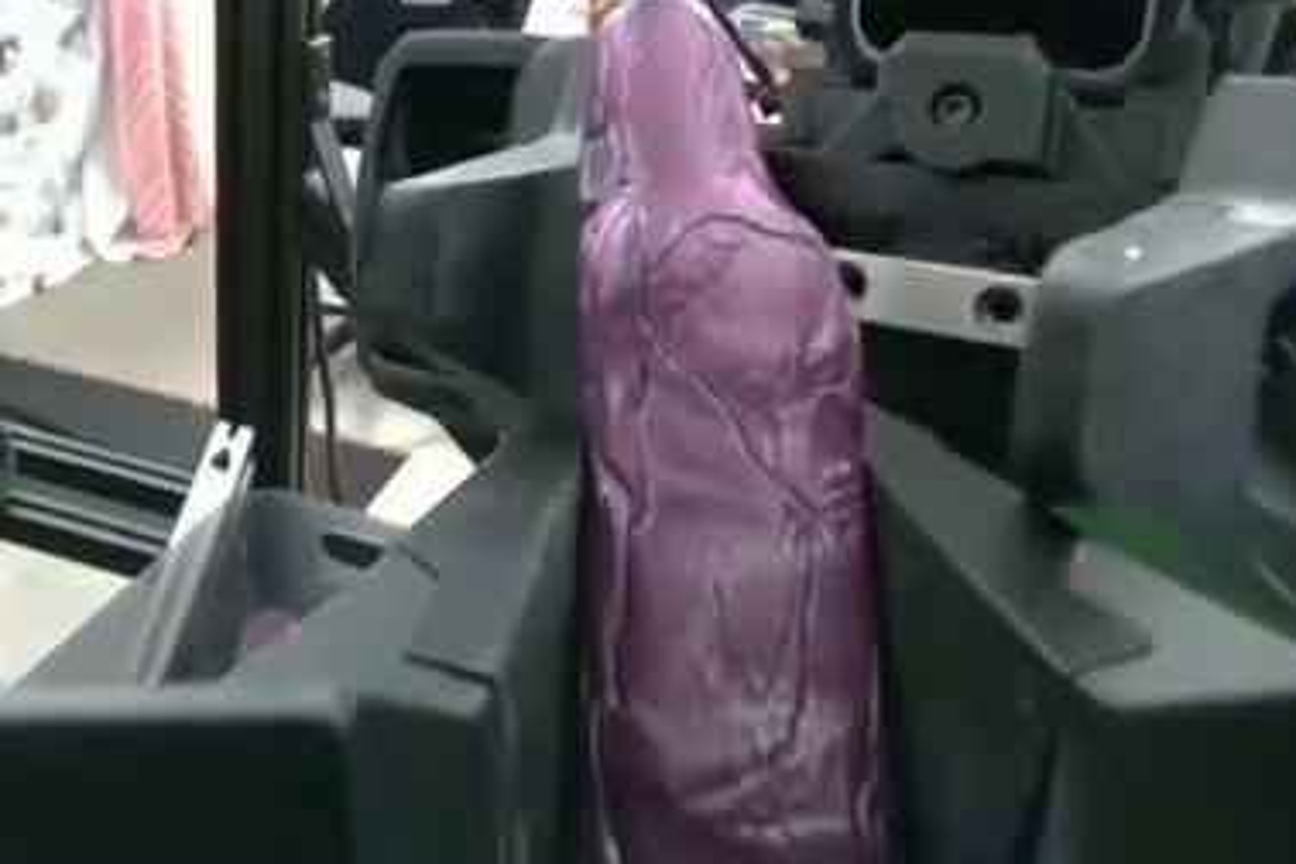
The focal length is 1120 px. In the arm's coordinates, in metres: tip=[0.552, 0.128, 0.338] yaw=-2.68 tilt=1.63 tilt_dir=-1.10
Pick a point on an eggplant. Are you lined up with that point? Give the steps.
Eggplant: at (721, 430)
Where the gripper would land if lowered straight down: (678, 464)
Error right in the image ≈ 0.000 m
Error up in the image ≈ -0.017 m (as if seen from straight overhead; perspective puts the point's pixel above the landing spot)
Image right, in the arm's axes = (cos(yaw), sin(yaw)) = (cos(-2.68), sin(-2.68)) = (-0.895, -0.445)
Image up, in the arm's axes = (-sin(yaw), cos(yaw)) = (0.445, -0.895)
Move = error right * image right + error up * image up = 0.000 * (-0.895, -0.445) + (-0.017) * (0.445, -0.895) = (-0.008, 0.015) m
Target = tip + move = (0.552, 0.128) + (-0.008, 0.015) = (0.544, 0.143) m
Length of the move = sqrt((-0.008)^2 + 0.015^2) = 0.017 m
Lined up (within 0.02 m)? 0.017 < 0.02, so yes
